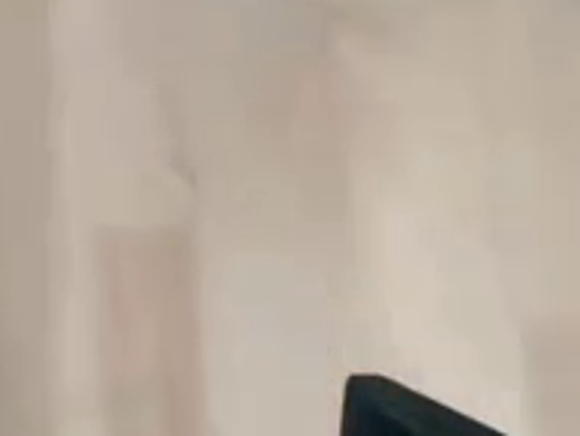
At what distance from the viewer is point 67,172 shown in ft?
1.08

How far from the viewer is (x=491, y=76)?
344mm

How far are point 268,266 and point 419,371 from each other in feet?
0.18

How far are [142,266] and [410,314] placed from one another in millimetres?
85

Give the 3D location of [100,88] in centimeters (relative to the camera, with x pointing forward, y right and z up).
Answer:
(34.3, -6.7, 4.6)

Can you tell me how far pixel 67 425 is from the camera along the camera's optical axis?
29.6 cm

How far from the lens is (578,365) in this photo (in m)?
0.31

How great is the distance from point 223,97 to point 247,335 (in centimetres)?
8.5

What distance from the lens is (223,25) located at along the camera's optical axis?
353 millimetres

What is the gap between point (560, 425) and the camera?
299 millimetres

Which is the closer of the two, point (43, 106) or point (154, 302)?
point (154, 302)

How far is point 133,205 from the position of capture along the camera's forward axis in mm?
326

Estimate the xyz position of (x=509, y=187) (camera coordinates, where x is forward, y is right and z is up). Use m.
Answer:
(0.329, 0.066, 0.009)

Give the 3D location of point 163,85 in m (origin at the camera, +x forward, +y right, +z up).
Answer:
(0.343, -0.045, 0.046)

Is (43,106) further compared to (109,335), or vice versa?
(43,106)

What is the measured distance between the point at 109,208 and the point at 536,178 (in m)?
0.14

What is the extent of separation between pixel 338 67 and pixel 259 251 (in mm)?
71

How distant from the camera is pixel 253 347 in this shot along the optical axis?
30.7 centimetres

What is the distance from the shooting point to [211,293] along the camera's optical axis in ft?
1.03

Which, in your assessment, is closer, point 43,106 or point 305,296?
point 305,296

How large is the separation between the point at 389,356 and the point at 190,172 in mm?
88
